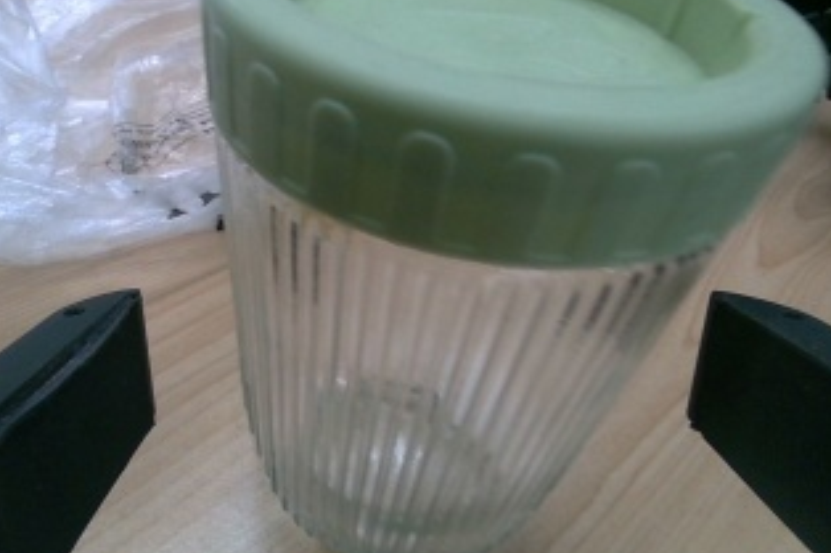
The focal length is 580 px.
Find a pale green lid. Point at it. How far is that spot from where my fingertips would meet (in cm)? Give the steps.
Where the fingertips would meet: pixel (419, 313), depth ≈ 11.4 cm
Pale green lid: pixel (527, 109), depth ≈ 5.1 cm
Ahead = object depth − fingertip depth = 5.1 − 11.4 = -6.3 cm
Right of the fingertips ≈ 0.4 cm
Down from the fingertips ≈ -2.2 cm
Distance = √(ahead² + right² + down²) = √((-6.3)² + 0.4² + (-2.2)²) = 6.7 cm
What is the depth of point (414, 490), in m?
0.098
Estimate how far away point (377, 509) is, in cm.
10.4
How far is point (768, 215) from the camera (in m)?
0.280
